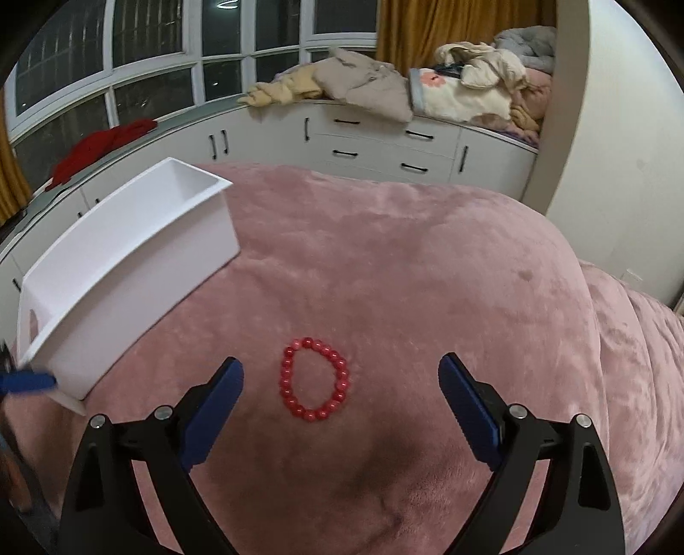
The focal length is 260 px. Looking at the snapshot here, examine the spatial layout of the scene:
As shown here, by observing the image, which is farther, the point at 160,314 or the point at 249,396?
the point at 160,314

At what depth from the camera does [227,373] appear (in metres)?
0.091

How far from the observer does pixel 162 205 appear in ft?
1.004

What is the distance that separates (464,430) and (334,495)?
0.122m

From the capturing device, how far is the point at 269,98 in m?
1.088

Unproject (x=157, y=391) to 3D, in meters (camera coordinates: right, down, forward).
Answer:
(-0.168, 0.098, 0.182)

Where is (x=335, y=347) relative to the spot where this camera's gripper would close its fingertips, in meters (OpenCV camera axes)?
(-0.007, 0.018, 0.092)

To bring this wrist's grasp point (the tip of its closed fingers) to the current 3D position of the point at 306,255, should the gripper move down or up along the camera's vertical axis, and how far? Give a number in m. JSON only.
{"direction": "up", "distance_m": 0.068}

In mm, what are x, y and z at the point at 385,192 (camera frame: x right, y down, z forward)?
(61, -128, 351)

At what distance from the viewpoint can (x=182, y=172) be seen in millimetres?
276

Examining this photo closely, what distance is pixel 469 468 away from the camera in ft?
0.387

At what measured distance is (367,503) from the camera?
0.128m

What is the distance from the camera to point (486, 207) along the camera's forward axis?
0.936 ft

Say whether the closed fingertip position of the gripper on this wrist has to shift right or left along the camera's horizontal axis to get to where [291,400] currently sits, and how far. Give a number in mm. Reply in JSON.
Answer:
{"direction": "left", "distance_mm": 41}

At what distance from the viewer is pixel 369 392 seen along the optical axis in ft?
0.610

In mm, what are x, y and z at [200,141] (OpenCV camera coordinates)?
(-645, -652, 940)

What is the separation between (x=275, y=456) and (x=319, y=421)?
1.79 inches

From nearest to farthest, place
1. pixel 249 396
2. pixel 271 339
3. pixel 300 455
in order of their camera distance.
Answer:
1. pixel 300 455
2. pixel 249 396
3. pixel 271 339

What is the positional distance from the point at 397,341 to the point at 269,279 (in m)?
0.142

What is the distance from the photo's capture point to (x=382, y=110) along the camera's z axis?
36.99 inches

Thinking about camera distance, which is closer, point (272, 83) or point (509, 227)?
point (509, 227)

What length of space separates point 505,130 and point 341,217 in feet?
3.511

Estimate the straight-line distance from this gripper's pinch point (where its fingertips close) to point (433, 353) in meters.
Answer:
0.090

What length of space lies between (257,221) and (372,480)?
0.305 m

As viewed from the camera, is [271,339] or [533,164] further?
[533,164]

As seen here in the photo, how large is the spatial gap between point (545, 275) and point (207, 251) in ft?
1.135

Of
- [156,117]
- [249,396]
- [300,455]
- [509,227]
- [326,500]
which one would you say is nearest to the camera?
[326,500]
